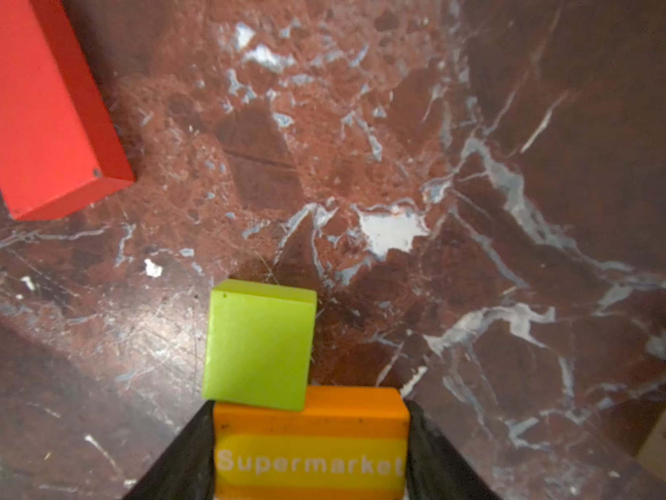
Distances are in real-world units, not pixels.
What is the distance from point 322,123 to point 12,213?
0.297ft

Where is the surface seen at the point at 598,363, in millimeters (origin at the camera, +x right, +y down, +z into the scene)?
(88, 35, 103)

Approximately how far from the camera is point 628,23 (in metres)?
0.092

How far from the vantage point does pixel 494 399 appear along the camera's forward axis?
0.102 m

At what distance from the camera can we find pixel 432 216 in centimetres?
9.3

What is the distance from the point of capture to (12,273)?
8.4cm

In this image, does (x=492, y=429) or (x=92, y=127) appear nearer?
(x=92, y=127)

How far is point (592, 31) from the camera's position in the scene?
9.1cm

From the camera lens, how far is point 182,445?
0.230ft

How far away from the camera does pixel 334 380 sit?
97 millimetres

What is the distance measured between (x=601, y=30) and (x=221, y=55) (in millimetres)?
113

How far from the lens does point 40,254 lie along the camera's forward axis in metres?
0.084

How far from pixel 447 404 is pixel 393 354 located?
0.084ft

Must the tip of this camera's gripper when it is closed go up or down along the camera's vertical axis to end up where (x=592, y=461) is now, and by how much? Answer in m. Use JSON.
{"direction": "down", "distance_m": 0.018}

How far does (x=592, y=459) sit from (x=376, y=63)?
0.475ft

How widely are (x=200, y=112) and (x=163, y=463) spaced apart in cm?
9.0

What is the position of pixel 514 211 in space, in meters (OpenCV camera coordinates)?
(0.057, -0.011, 0.095)

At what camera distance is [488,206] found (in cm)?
9.5

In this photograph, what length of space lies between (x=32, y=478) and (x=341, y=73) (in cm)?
16.9

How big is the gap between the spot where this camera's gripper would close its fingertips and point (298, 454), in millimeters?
12

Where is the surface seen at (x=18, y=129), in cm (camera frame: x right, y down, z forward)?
(-8.3, -3.0, 6.7)

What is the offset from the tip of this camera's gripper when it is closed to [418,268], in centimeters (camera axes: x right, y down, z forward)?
(3.7, -4.5, 0.1)

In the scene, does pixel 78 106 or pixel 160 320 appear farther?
pixel 160 320

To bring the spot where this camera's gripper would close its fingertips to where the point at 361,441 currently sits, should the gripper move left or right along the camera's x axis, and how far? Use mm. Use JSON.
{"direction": "right", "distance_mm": 18}
